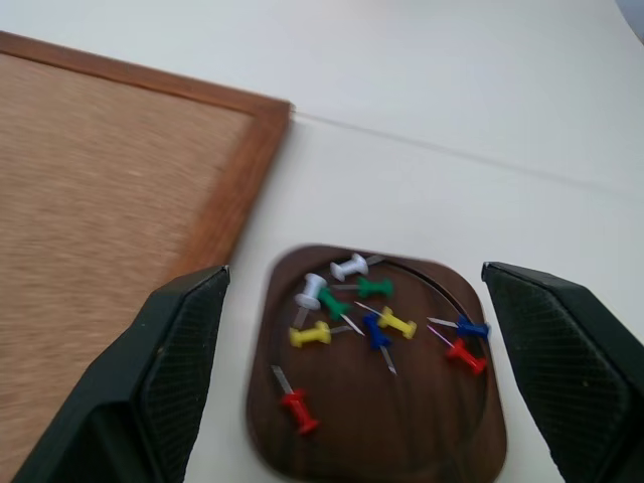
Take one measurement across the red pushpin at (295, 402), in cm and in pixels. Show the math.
Actual span ≈ 2.4 cm
Opposite edges: (279, 368), (309, 431)
Apparent span = sqrt((309 - 279)^2 + (431 - 368)^2) = 70 px
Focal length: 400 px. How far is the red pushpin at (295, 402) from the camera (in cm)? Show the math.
Depth = focal length * actual span / apparent span = 400 * 2.4 / 70 = 13.7 cm
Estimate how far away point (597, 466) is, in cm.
6.3
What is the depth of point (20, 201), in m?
0.159
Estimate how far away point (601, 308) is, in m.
0.071
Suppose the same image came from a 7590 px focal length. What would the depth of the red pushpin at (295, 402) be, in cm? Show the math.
Depth = focal length * actual span / apparent span = 7590 * 2.4 / 70 = 260.2 cm
